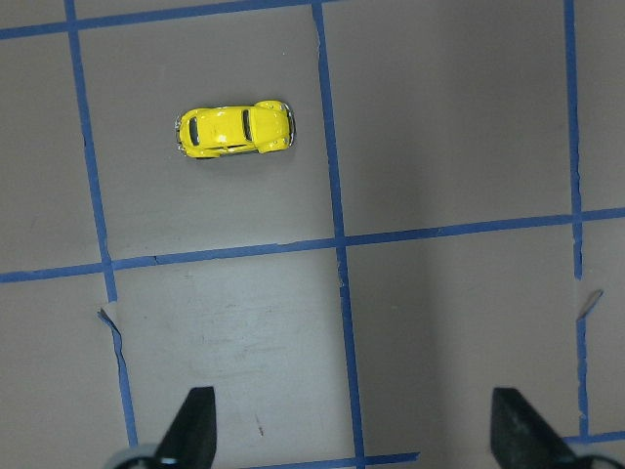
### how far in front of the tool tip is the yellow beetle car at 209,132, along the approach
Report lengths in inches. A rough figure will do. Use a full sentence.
Measured along the approach axis, the fingertips are short of the yellow beetle car at 209,132 by 11 in.

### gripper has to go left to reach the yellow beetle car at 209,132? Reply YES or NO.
YES

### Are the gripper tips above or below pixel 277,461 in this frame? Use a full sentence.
In the frame, the gripper tips are above pixel 277,461.

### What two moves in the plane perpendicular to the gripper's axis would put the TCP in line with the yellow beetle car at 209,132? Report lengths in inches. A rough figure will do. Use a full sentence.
Aligning the claw with the yellow beetle car at 209,132 in the gripper's frame takes 4 in to the left and 5 in up.

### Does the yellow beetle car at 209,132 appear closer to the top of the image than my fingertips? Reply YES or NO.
YES.

